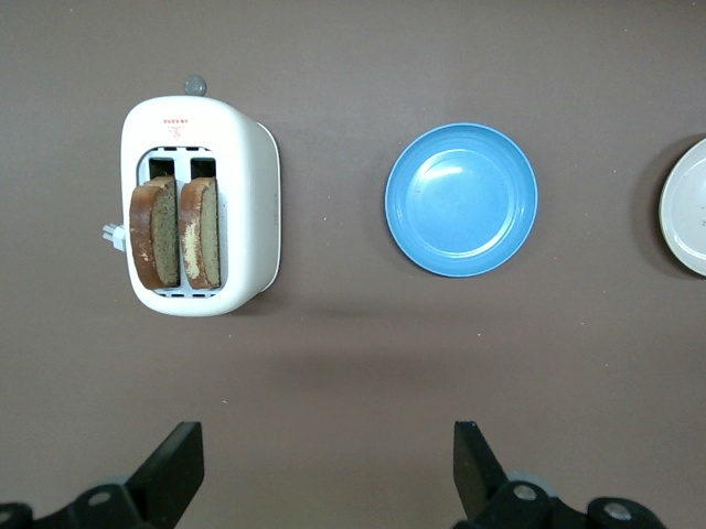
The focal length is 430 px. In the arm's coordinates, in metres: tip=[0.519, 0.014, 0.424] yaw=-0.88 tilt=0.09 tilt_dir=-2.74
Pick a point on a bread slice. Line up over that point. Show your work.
Bread slice: at (152, 203)
Going straight down, the gripper lands at: (357, 260)
Gap right in the picture ≈ -0.172 m
Gap up in the picture ≈ 0.087 m
Picture right, in the arm's axes = (cos(yaw), sin(yaw)) = (cos(-0.88), sin(-0.88)) = (0.637, -0.771)
Picture up, in the arm's axes = (-sin(yaw), cos(yaw)) = (0.771, 0.637)
Move = gap right × picture right + gap up × picture up = -0.172 × (0.637, -0.771) + 0.087 × (0.771, 0.637) = (-0.042, 0.188) m
New position = tip + move = (0.519, 0.014) + (-0.042, 0.188) = (0.477, 0.202) m
Length of the move = √((-0.042)² + 0.188²) = 0.193 m
Lined up already (within 0.02 m)? 0.193 ≥ 0.02, so no
